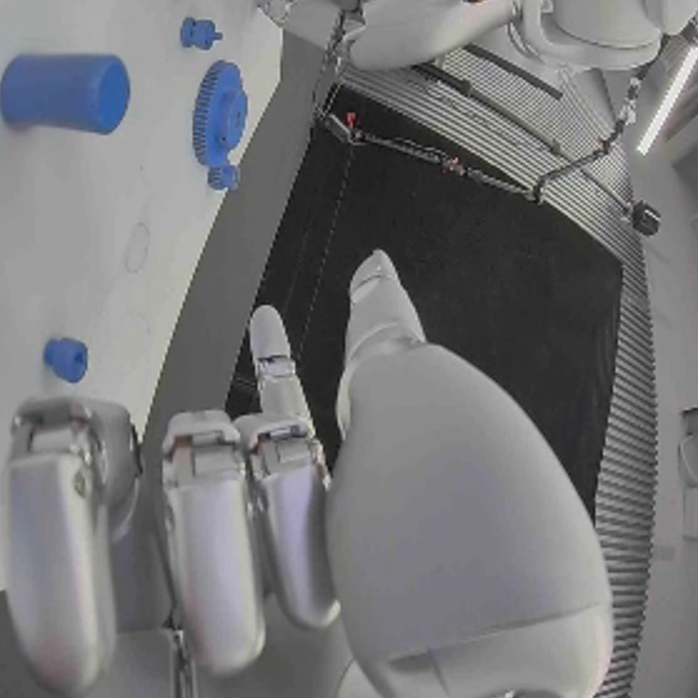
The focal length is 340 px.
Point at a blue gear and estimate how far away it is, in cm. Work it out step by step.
Location: (221, 108)
Edge pixels: (210, 166), (230, 63)
Size in pixels = sqrt((230 - 210)^2 + (166 - 63)^2) = 105 px
Real size: about 5.9 cm
Depth = focal length * real size / size in pixels = 340 * 5.9 / 105 = 19.1 cm
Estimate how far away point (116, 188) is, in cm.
12.4
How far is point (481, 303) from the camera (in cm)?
102.9
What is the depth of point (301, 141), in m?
0.567
